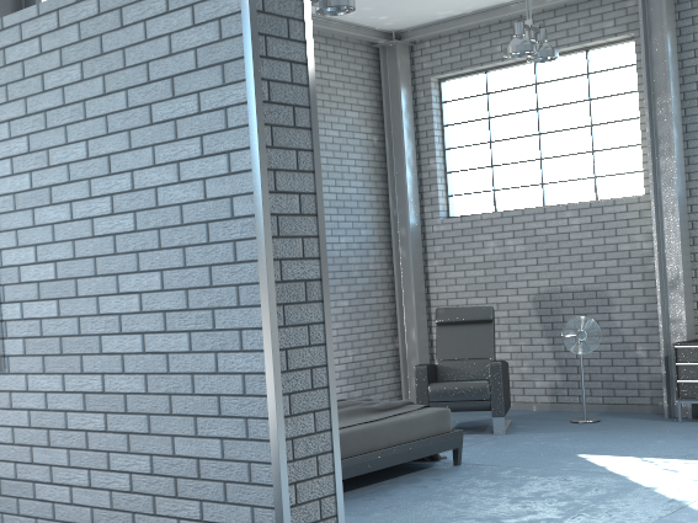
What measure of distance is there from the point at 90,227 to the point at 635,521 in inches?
138

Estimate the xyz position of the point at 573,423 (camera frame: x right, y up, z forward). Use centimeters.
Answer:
(199, -145, 990)

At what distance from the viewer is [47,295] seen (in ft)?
13.5

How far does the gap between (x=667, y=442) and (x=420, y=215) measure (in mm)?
4122

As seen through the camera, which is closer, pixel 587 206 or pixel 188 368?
pixel 188 368

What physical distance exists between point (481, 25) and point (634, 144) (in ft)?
6.58

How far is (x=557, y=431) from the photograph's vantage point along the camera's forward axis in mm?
9485

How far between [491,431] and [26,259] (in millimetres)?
6236

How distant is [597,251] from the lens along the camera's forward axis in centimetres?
1063

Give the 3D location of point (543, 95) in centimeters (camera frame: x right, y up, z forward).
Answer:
(192, 165, 1116)

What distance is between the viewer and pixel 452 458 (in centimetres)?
833

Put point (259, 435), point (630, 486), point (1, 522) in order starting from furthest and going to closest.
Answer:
point (630, 486)
point (1, 522)
point (259, 435)

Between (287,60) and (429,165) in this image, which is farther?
(429,165)

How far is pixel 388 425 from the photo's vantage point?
739 cm

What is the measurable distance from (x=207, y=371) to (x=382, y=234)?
8157mm

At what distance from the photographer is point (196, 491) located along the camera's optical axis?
3.65 m

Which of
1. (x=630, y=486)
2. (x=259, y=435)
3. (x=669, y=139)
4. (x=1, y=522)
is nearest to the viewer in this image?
(x=259, y=435)

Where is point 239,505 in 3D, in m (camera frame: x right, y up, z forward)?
(-0.36, -0.80, 3.53)

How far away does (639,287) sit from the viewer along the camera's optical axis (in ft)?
34.1

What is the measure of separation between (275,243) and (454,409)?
6.34 m

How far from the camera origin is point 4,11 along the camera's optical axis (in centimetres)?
447

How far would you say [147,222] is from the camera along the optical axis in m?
3.77

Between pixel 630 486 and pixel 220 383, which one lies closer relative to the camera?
pixel 220 383
